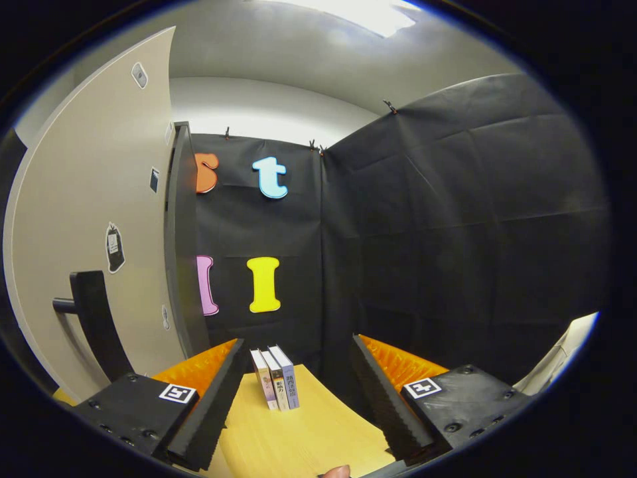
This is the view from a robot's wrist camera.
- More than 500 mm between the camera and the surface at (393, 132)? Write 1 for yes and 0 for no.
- 1
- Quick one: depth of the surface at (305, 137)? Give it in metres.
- 1.384 m
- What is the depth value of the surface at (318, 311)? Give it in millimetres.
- 1170 mm
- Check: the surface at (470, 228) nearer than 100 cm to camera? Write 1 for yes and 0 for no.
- 1
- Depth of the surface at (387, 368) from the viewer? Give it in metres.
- 0.090 m
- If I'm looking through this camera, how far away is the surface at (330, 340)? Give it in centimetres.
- 110.3 cm
